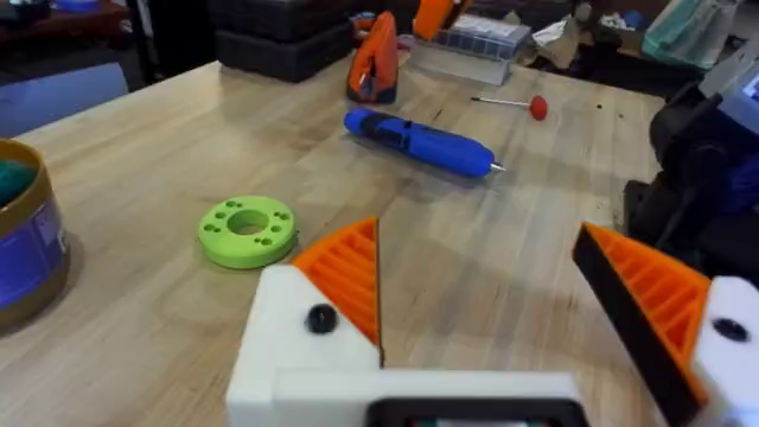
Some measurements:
- longest dimension the blue screwdriver
- 219 millimetres
- Estimate the blue screwdriver's real width, not how big it looks in the image.
- 44 millimetres
- Now determine: the blue screwdriver or the blue bucket, which is farther from the camera?
- the blue screwdriver
- What distance separates the lime-green disc from the camera?
- 424 millimetres
- Any idea how far the blue screwdriver at (422,140) is from the blue bucket at (24,256)?
- 401 millimetres
